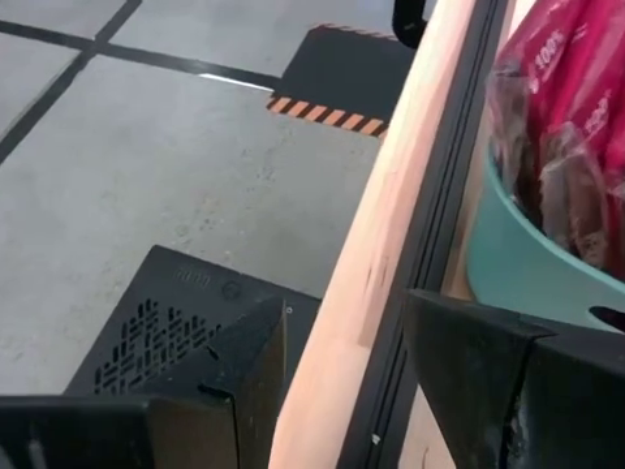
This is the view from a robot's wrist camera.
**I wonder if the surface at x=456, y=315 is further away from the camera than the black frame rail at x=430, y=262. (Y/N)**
N

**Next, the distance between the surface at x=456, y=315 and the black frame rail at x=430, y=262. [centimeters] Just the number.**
10.1

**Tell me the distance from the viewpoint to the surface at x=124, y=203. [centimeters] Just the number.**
117.9

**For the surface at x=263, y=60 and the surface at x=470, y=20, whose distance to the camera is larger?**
surface at x=263, y=60

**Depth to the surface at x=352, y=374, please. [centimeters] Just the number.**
16.2

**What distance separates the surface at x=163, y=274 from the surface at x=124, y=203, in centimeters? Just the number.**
80.3

